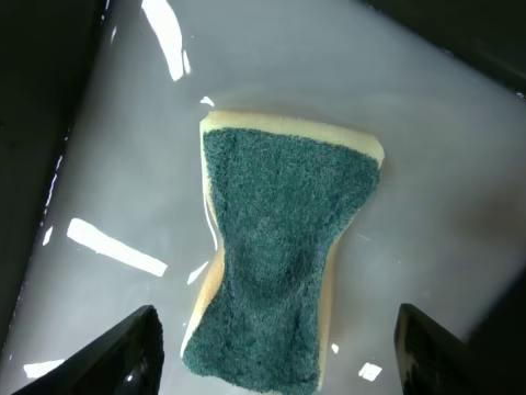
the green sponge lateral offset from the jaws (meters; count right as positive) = +0.004
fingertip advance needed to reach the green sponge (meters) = 0.020
